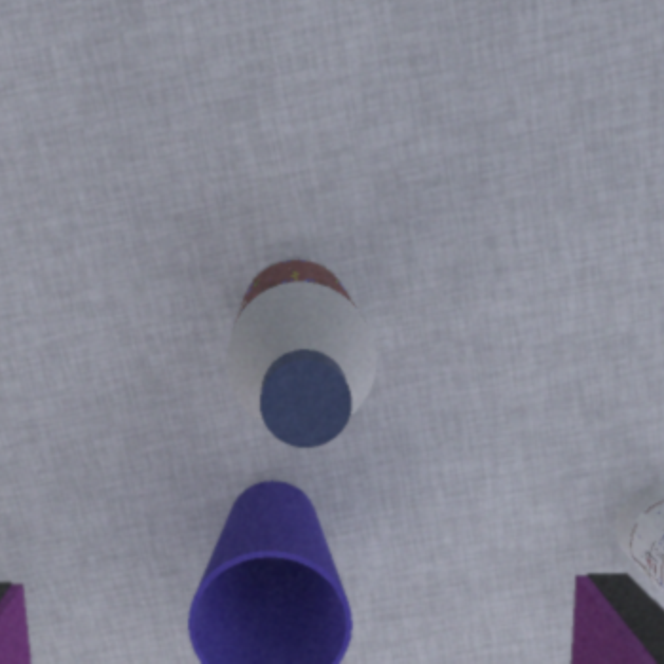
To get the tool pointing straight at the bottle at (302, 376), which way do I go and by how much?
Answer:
Right: 0.3 cm, then up: 1.3 cm
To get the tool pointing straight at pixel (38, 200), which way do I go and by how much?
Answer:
Left: 14.2 cm, then up: 6.9 cm
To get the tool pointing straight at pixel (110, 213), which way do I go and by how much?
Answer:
Left: 10.2 cm, then up: 6.2 cm
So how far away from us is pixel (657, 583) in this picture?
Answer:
Roughly 34.1 cm
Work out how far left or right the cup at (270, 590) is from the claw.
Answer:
Left: 1.2 cm
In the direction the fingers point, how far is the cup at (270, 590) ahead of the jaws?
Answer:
Roughly 23.6 cm
